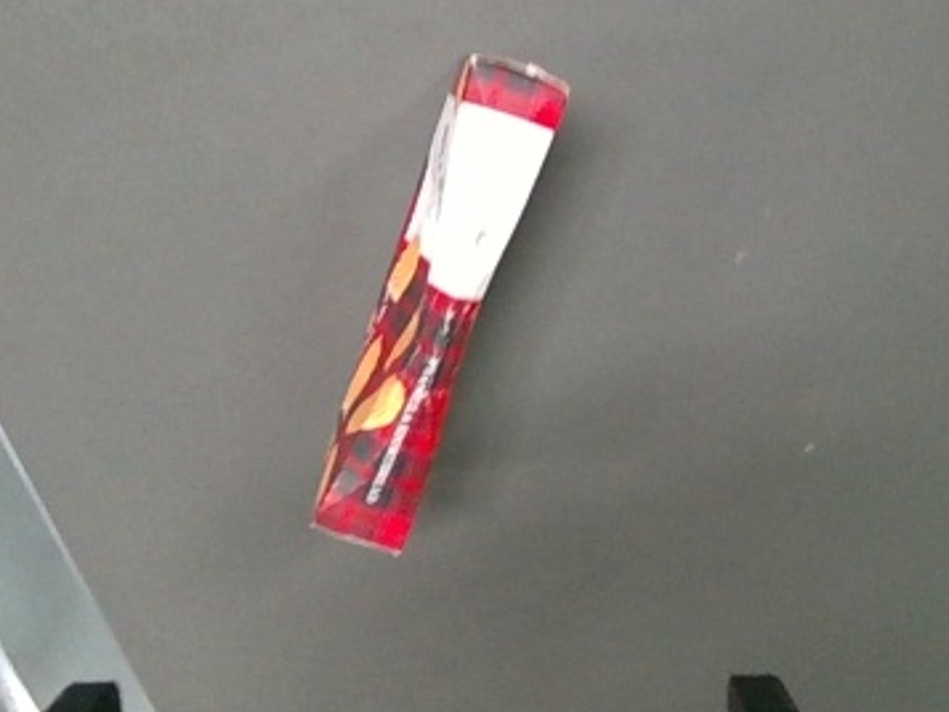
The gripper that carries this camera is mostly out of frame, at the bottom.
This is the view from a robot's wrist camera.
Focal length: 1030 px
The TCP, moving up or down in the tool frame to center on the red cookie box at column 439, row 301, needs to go 0.03 m up.
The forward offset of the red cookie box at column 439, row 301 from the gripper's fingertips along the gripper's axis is 0.26 m.
